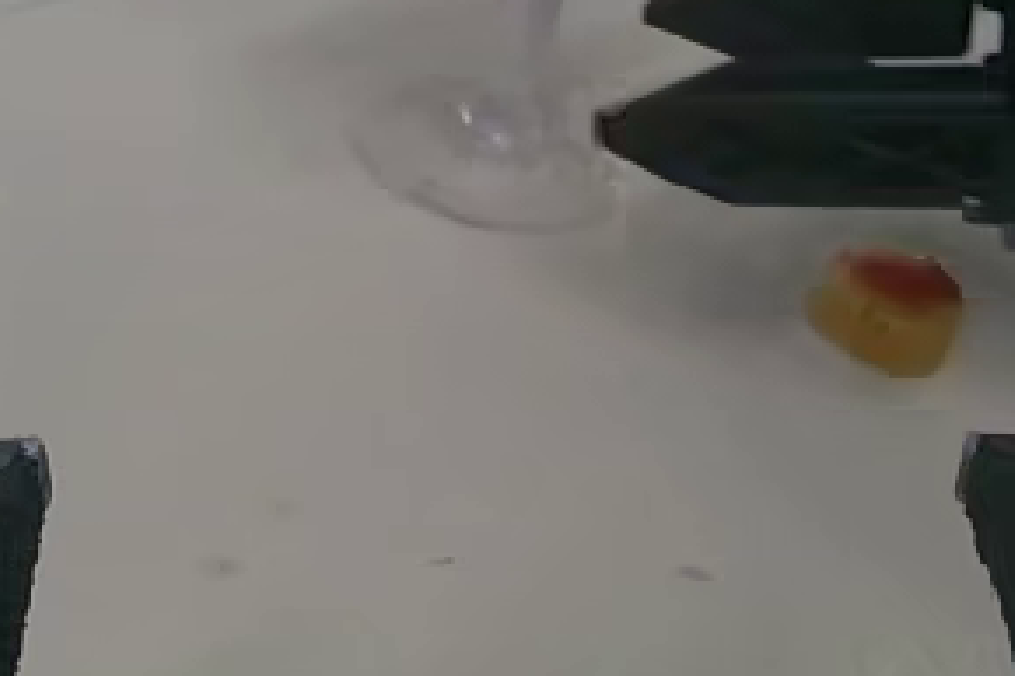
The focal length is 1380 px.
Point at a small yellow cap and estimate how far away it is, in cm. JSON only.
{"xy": [887, 309], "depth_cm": 29.3}
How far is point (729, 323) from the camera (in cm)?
30.5
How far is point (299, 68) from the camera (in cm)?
35.6
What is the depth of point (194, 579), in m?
0.22
